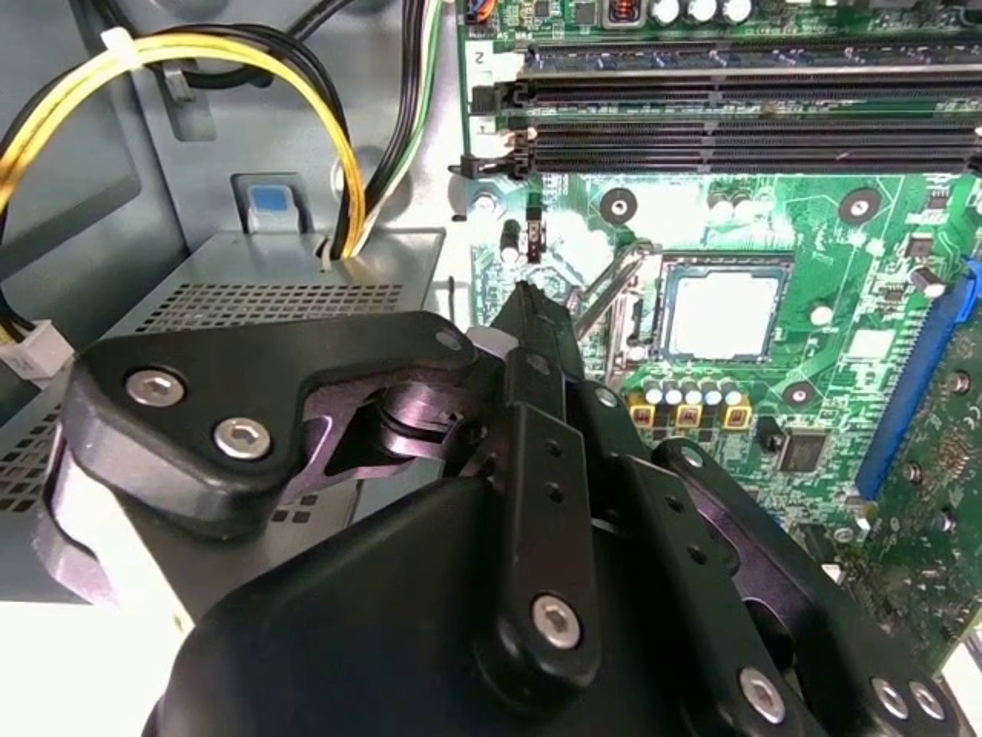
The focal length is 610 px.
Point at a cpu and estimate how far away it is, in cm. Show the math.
Pixel: (724, 312)
Edges: (662, 311), (775, 311)
Size in the image = 775 − 662 = 113 px
Real size ≈ 3.8 cm
Distance from the camera = focal length × real size ÷ size in the image = 610 × 3.8 ÷ 113 = 20.5 cm
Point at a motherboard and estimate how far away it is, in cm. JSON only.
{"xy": [860, 261], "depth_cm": 20.1}
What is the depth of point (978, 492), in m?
0.188
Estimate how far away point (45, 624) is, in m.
0.100
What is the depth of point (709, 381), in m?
0.230
